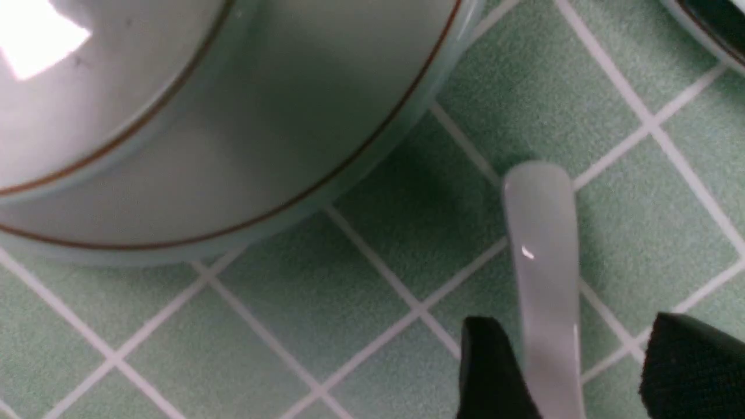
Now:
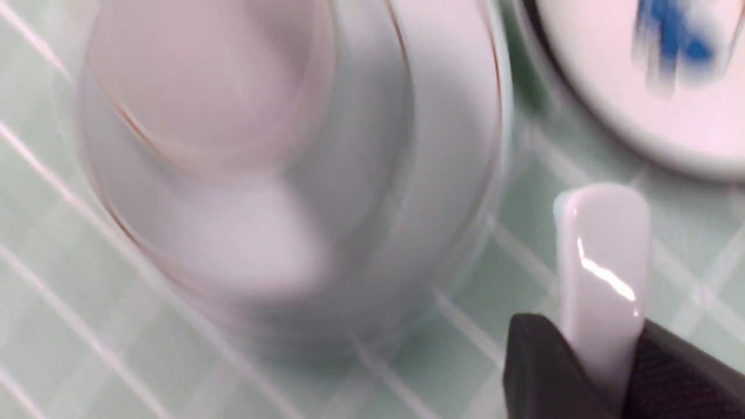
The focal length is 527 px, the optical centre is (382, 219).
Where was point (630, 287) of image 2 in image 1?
moved
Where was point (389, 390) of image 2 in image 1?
[242, 348]
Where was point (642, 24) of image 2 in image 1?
out of view
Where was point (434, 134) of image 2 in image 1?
out of view
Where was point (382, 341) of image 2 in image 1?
[236, 281]
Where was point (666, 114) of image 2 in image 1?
out of view
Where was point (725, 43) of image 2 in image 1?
out of view
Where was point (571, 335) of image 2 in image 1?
on the gripper
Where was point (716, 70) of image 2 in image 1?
out of view
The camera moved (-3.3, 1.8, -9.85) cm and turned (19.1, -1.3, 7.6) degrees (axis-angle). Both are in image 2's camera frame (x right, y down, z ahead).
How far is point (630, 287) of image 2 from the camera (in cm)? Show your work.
Match in image 1: it moved, so can't triangulate
Depth by eye ≈ 10.7 cm
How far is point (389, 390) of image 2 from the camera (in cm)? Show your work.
Match in image 1: (242, 348)
Lens distortion: small
Corrected for the turn = (242, 348) rotated by (-19.1, 1.3, -7.6) degrees = (267, 578)
Shift in y = 578 - 390 = 188 px
Pixels from centre = 578 - 219 = 359 px
Depth = (focal length * move down - pixels from centre * move ahead) / shift = (527 * 1.8 - 359 * (-9.85)) / 188 = (948.6 - (-3536.15)) / 188 = 4484.75 / 188 = 23.9 cm
